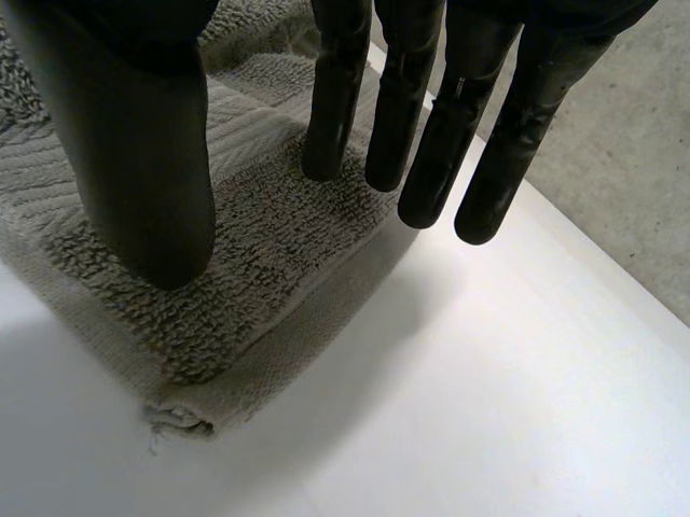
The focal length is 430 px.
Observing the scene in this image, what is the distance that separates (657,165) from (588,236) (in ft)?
0.344

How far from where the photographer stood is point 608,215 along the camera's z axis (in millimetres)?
514

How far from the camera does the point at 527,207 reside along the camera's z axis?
0.472m

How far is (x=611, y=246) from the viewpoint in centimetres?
51.7

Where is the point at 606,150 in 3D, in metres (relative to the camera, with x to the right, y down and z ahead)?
(0.317, -0.125, 0.503)

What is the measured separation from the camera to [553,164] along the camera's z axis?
21.15 inches

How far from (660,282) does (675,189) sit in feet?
0.360

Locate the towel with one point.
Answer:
(248,260)

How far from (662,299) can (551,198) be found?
0.570ft

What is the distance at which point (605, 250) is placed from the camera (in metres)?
0.522

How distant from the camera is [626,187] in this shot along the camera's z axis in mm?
499

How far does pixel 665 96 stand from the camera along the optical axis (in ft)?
1.519

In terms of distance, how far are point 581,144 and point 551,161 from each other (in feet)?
0.123

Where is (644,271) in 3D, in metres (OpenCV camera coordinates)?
(0.363, 0.020, 0.504)

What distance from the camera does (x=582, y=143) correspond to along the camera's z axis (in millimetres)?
516
